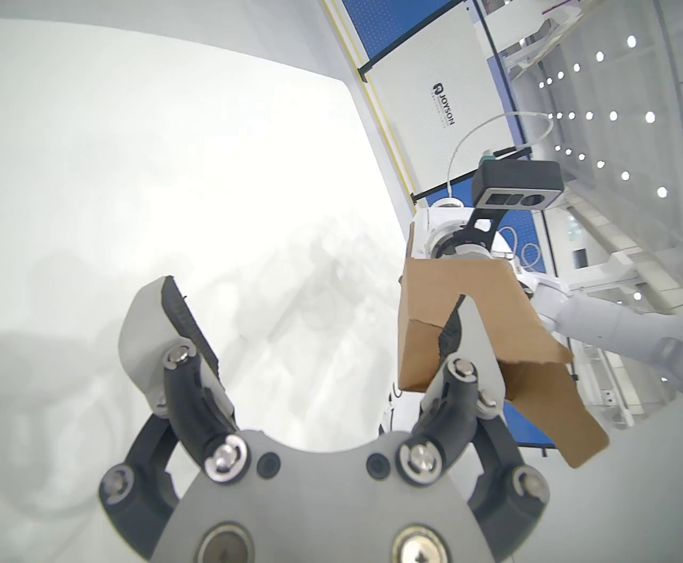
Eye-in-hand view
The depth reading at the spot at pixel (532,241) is 100.6 inches.
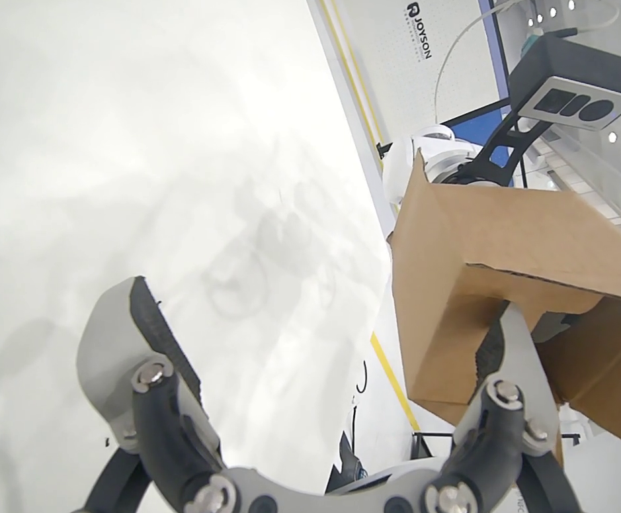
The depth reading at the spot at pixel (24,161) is 6.8 inches.
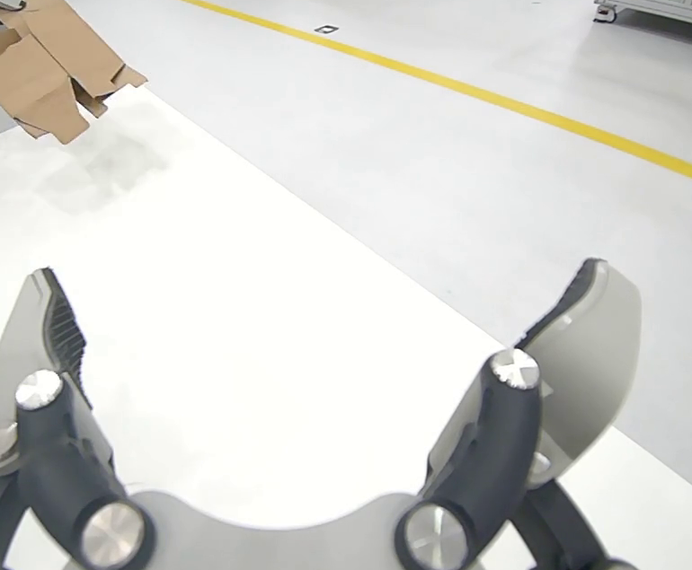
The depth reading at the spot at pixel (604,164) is 61.8 inches.
